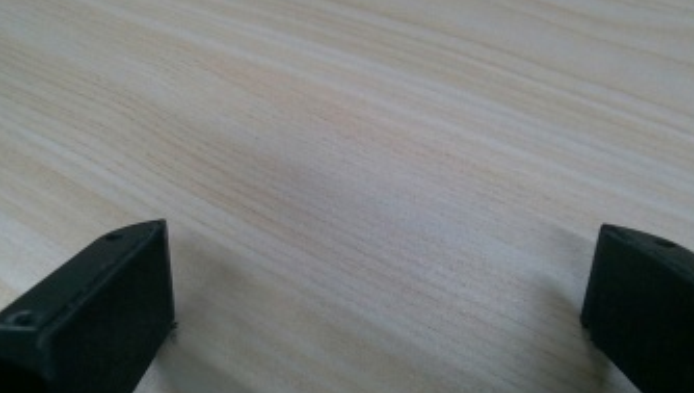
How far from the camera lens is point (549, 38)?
0.14 meters

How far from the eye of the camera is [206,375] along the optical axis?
0.09 meters

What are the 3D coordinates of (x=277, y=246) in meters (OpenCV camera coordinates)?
(-0.017, 0.012, 0.108)

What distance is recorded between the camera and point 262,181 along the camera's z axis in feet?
0.38

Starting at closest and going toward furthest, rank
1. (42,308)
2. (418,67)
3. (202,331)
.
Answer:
(42,308) < (202,331) < (418,67)

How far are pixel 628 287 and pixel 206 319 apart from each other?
3.26 inches

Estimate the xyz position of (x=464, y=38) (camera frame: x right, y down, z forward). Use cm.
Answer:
(3.7, -4.9, 14.3)

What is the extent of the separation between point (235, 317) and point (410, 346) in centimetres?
3.9

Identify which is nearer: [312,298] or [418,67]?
[312,298]

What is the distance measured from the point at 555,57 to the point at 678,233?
0.201 ft

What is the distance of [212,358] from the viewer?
0.313ft

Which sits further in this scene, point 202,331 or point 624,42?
point 624,42

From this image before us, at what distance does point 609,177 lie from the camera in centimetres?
12.1

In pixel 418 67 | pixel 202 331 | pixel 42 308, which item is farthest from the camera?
pixel 418 67

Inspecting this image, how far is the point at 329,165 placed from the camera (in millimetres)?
119

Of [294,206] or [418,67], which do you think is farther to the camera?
[418,67]

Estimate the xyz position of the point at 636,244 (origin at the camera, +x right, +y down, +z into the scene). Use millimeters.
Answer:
(48, 8, 76)

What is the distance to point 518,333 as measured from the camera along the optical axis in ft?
0.33

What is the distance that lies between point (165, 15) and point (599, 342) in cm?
15.1

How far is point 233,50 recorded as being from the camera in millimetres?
137

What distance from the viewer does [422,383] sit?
0.10 meters

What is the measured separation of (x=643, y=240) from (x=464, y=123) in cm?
6.0

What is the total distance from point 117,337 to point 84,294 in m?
0.01
